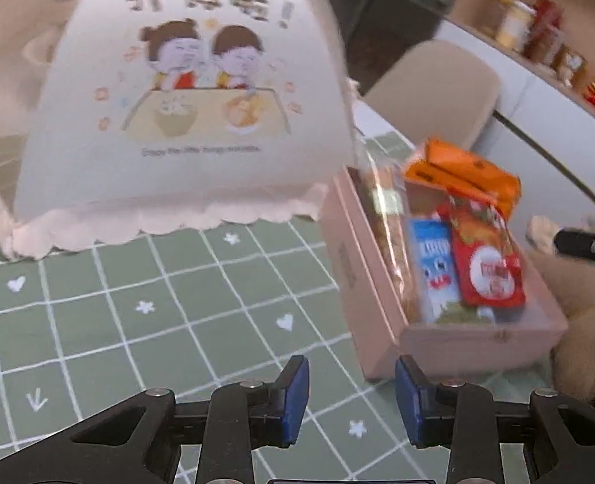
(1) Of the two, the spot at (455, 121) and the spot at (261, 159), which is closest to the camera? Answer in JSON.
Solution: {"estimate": "spot at (261, 159)"}
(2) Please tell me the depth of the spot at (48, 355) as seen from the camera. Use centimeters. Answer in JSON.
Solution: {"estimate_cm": 24.7}
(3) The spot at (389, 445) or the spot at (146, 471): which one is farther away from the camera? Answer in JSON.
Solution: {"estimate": "spot at (389, 445)"}
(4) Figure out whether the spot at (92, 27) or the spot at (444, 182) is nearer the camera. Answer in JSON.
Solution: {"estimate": "spot at (92, 27)"}
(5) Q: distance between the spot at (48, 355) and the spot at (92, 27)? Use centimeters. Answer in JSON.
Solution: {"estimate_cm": 26.5}
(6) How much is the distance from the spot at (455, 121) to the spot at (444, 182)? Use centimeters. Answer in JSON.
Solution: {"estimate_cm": 84.0}
